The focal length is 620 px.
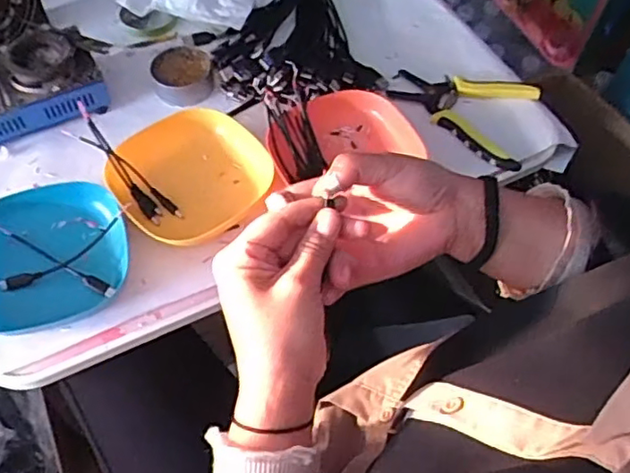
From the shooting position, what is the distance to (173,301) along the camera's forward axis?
0.524 m

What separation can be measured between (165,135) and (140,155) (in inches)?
1.31

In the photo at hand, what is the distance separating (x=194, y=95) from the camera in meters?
0.647

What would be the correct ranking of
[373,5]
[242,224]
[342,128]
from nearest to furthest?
[242,224] < [342,128] < [373,5]

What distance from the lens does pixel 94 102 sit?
631 millimetres

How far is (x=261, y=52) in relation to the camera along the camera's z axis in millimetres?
657

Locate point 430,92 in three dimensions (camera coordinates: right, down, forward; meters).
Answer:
(0.123, -0.153, 0.653)

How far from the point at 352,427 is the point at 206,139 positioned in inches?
12.40

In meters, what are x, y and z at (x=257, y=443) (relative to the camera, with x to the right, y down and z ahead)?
(-0.032, 0.115, 0.341)

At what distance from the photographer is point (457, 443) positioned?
0.319 metres

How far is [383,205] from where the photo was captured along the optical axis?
0.428 m

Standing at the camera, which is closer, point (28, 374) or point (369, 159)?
point (369, 159)

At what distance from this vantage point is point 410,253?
0.427 m

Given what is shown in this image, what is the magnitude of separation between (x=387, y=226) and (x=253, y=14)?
38.4 centimetres

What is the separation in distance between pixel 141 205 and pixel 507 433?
1.265ft

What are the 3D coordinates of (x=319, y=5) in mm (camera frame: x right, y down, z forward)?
(5, -268, 716)

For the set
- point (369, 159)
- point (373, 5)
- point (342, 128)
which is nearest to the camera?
point (369, 159)

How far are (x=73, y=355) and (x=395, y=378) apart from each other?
0.263 meters

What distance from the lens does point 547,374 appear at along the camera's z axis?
32.0 centimetres

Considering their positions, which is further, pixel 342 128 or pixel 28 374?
pixel 342 128

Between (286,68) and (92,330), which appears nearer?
(92,330)

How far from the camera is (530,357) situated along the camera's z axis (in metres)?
0.339

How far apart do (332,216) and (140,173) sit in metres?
0.266
